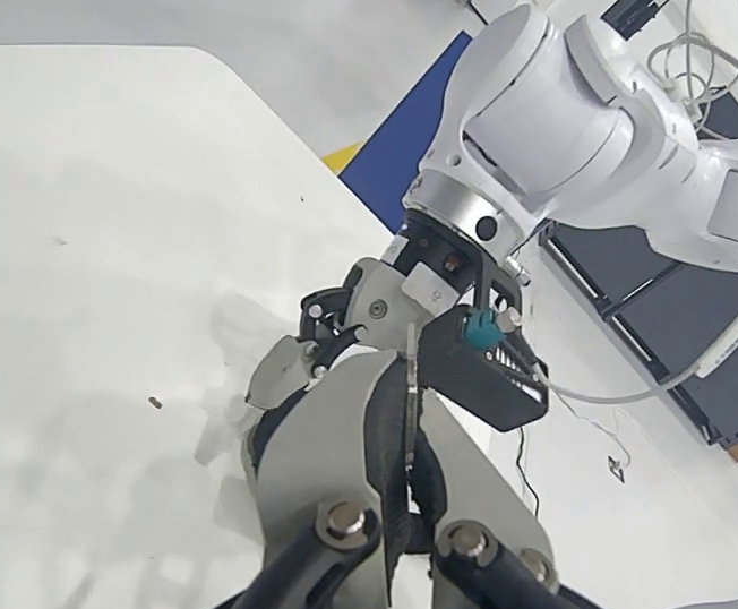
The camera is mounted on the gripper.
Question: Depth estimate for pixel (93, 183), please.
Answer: It's about 0.464 m away.

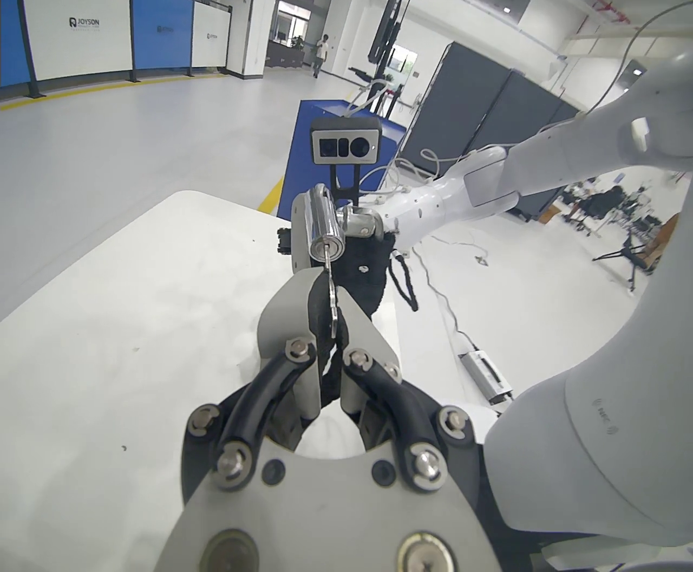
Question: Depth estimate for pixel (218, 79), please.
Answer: It's about 4.445 m away.

